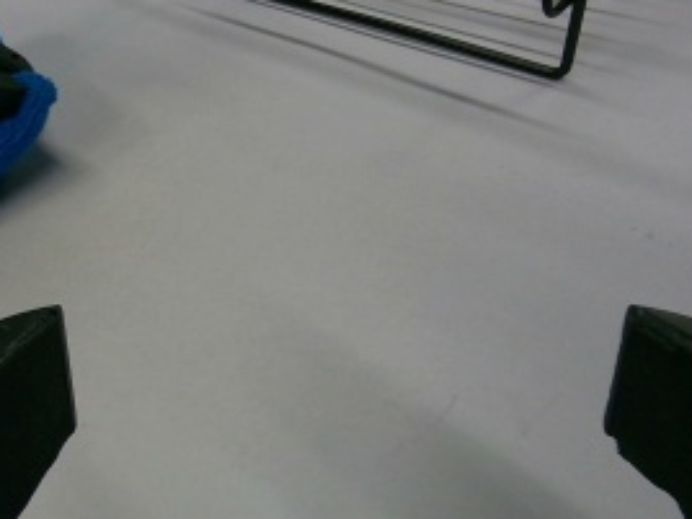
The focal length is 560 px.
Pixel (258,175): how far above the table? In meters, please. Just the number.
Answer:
0.000
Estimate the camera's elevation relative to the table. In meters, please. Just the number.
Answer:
0.143
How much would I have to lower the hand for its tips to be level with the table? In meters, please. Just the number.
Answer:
0.050
